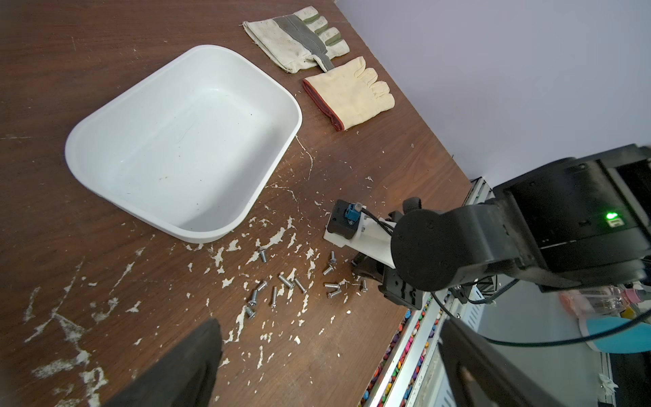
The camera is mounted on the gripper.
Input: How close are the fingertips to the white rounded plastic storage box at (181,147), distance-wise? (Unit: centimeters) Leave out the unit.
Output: 30.2
